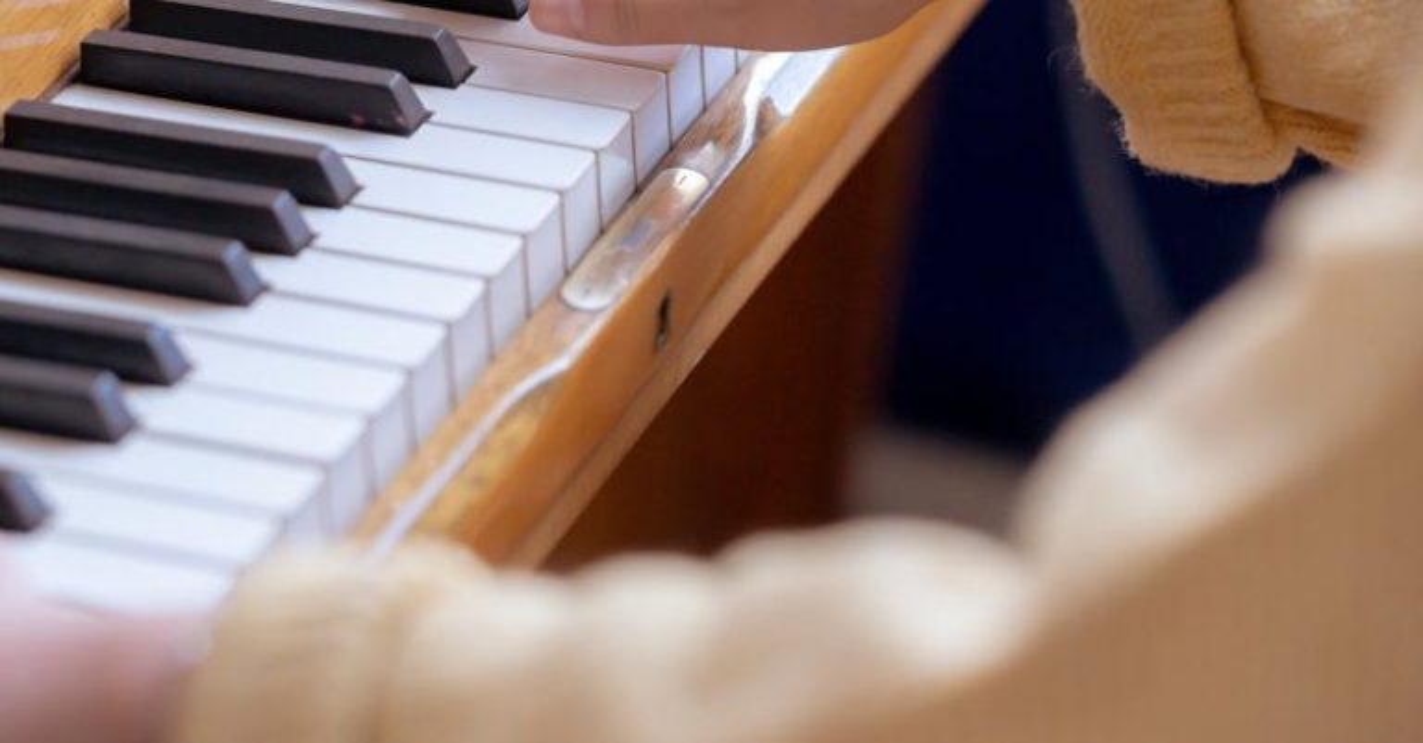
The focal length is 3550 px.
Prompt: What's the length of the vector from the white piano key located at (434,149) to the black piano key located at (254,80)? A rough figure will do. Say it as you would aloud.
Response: Five centimetres

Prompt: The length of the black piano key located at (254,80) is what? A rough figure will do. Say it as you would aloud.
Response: Nine centimetres

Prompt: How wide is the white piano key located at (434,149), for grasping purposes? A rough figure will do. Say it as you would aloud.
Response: Two centimetres

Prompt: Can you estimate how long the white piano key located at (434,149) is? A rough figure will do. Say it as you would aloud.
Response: Thirteen centimetres

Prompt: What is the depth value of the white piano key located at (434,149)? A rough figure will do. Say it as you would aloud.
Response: Eighty-seven centimetres

